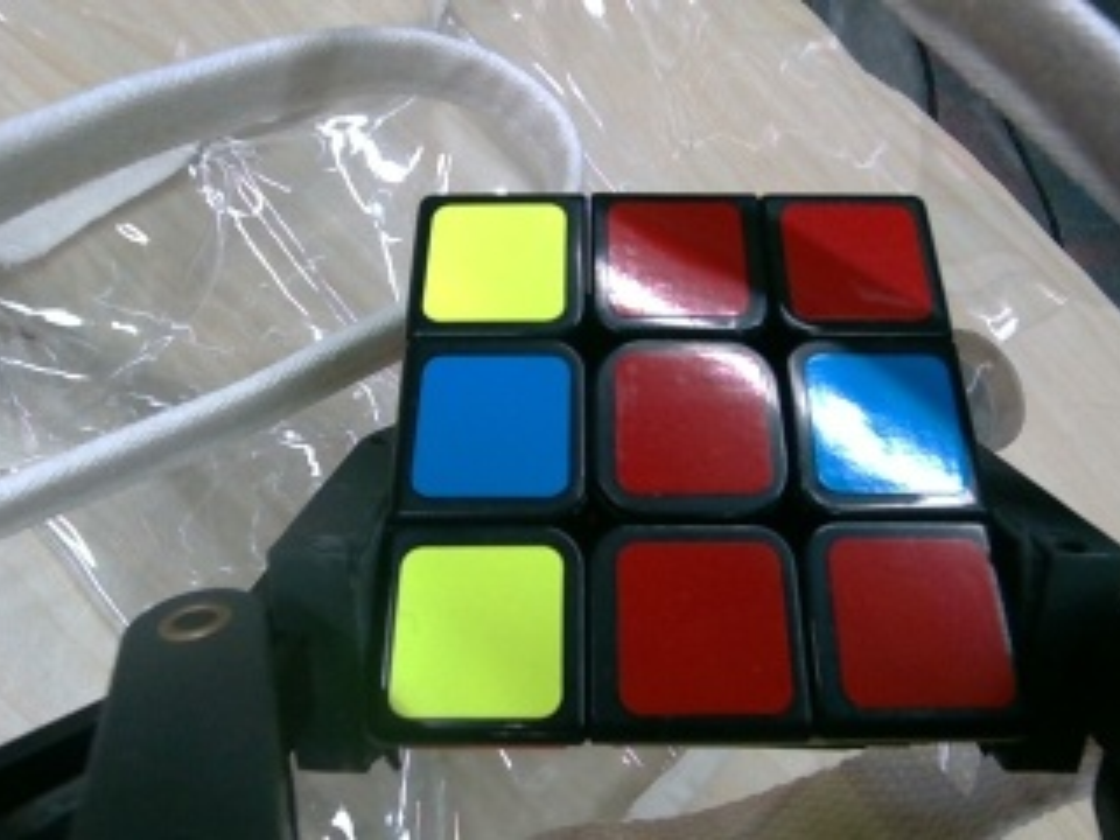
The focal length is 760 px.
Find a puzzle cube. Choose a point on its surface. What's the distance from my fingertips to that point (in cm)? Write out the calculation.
Where the fingertips would meet: pixel (653, 463), depth ~ 11.2 cm
Puzzle cube: pixel (694, 463), depth ~ 7.9 cm
Forward = object depth - fingertip depth = 7.9 - 11.2 = -3.3 cm
Right of the fingertips ~ 0.2 cm
Down from the fingertips ~ -0.2 cm
Distance = sqrt(forward**2 + right**2 + down**2) = sqrt((-3.3)**2 + 0.2**2 + (-0.2)**2) = 3.3 cm
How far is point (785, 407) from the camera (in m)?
0.082
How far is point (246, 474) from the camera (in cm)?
21.7
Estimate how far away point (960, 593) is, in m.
0.073
